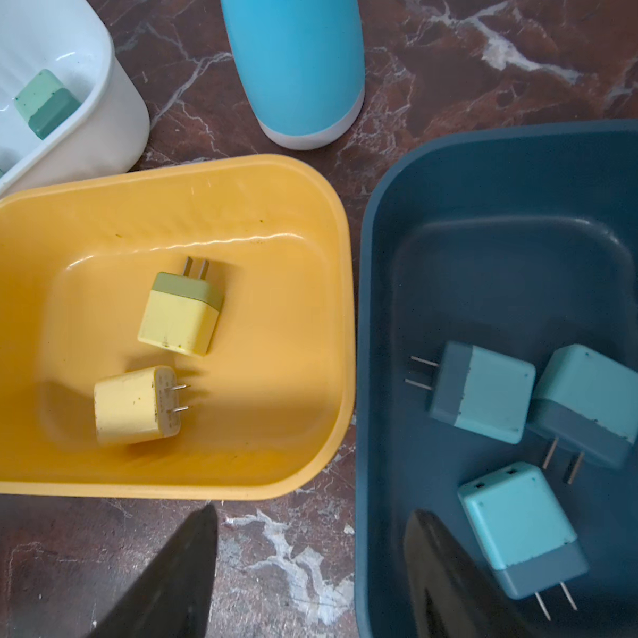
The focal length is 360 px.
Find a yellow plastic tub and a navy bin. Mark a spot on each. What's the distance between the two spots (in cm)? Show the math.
Yellow plastic tub: pixel (64, 253), depth ≈ 26.7 cm
Navy bin: pixel (592, 233), depth ≈ 21.1 cm
Gap in the image plane ≈ 35.1 cm
Depth gap = 26.7 - 21.1 = 5.6 cm
Distance = sqrt(gap in the image plane^2 + depth gap^2) = sqrt(35.1^2 + 5.6^2) = 35.5 cm
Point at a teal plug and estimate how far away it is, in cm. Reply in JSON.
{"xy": [482, 386], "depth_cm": 18.6}
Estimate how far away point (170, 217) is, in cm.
24.0
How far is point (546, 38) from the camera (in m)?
0.246
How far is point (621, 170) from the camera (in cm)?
17.8
